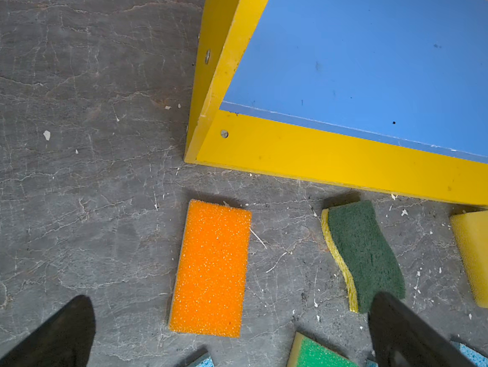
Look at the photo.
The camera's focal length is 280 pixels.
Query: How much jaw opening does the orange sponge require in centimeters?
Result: 7
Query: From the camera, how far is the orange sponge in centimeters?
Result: 28
